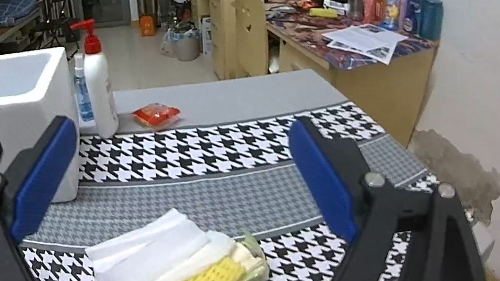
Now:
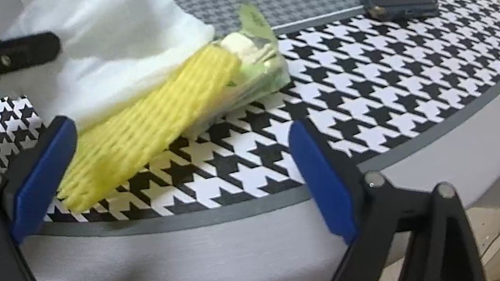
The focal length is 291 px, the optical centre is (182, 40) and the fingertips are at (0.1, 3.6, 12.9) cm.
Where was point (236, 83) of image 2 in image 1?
out of view
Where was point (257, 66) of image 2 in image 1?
[251, 272]
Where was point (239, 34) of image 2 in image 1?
[241, 244]
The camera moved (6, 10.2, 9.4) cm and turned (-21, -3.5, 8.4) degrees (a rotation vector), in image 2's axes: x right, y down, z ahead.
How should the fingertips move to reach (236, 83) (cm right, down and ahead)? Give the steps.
In image 1: out of view, so can't triangulate
Depth ≈ 15.3 cm
Right of the camera = (x − centre x) × depth ÷ focal length = (236 − 182) × 15.3 ÷ 291 = 2.8 cm
Down from the camera = (y − centre y) × depth ÷ focal length = (83 − 40) × 15.3 ÷ 291 = 2.3 cm
From the fingertips = (right, down, depth) − fingertips = (2.8, 2.3, 15.3) − (0.1, 3.6, 12.9) = (2.7, -1.3, 2.4) cm
Between the fingers? no
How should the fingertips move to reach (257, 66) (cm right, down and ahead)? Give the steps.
In image 1: (251, 272)
Lens distortion: too large to triangulate
Depth ≈ 15.6 cm
Right of the camera = (x − centre x) × depth ÷ focal length = (257 − 182) × 15.6 ÷ 291 = 4.0 cm
Down from the camera = (y − centre y) × depth ÷ focal length = (66 − 40) × 15.6 ÷ 291 = 1.4 cm
From the fingertips = (right, down, depth) − fingertips = (4.0, 1.4, 15.6) − (0.1, 3.6, 12.9) = (3.9, -2.2, 2.7) cm
Between the fingers? no
